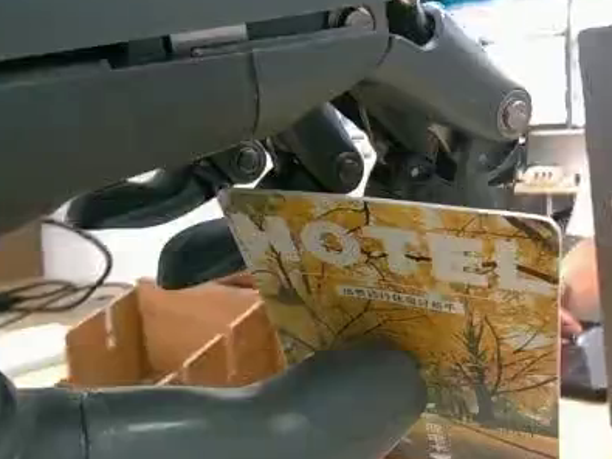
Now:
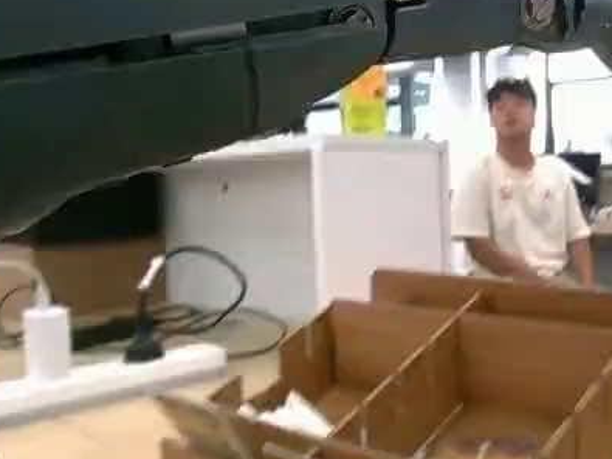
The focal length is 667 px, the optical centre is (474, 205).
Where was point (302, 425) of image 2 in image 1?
hidden
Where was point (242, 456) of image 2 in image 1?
out of view
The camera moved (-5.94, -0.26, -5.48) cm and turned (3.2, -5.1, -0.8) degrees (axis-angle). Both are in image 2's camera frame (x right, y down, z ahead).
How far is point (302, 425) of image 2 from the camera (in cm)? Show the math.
Match in image 1: hidden, so can't triangulate
Estimated depth ≈ 35.8 cm
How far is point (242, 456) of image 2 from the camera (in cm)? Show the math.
Match in image 1: out of view, so can't triangulate
Estimated depth ≈ 29.0 cm
